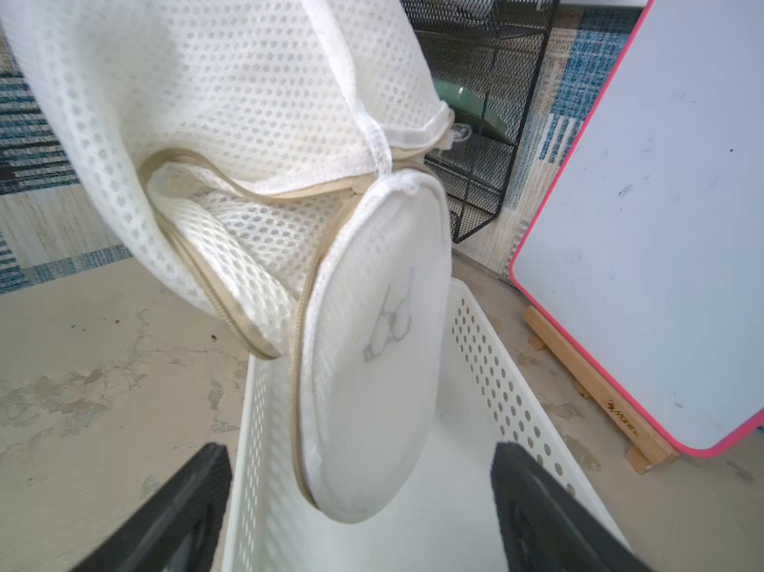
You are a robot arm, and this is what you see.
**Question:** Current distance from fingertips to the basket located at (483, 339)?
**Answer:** 31 cm

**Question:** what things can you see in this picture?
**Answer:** there's a white mesh bag with a beige zipper, a white plastic basket, a whiteboard with a pink edge, a wooden piece on the floor, a black mesh rack with something green in it, and two dark gripper fingers.

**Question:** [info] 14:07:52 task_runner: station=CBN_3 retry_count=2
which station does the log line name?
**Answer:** the log line names station CBN_3.

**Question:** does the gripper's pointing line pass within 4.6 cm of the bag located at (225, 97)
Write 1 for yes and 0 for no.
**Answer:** 0

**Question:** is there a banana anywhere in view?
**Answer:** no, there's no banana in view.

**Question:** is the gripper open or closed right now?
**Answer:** the gripper is open, with its two dark fingers spread well apart.

